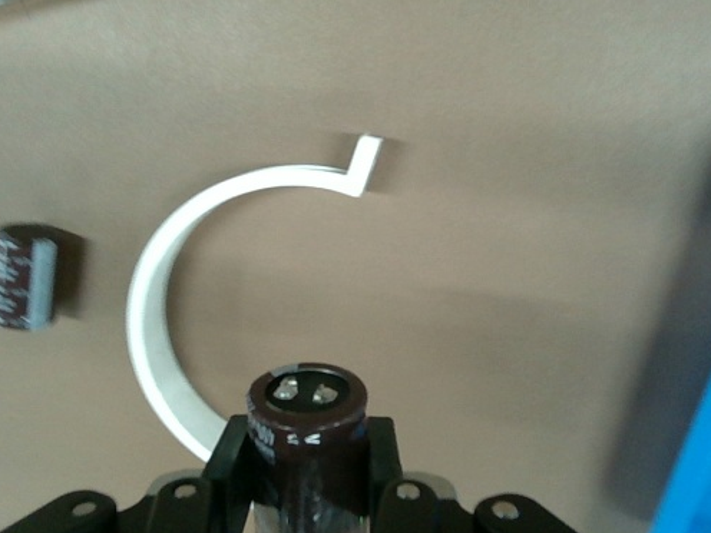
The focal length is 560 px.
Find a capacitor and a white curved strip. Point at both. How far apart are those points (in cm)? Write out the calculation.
Capacitor: pixel (22, 282), depth ≈ 25.9 cm
White curved strip: pixel (182, 409), depth ≈ 28.1 cm
Offset across the image ≈ 9.5 cm
Depth offset = 28.1 − 25.9 = 2.2 cm
Total distance = √(offset across the image² + depth offset²) = √(9.5² + 2.2²) = 9.8 cm
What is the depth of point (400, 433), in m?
0.29
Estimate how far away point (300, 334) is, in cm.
27.9
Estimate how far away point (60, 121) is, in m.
0.26
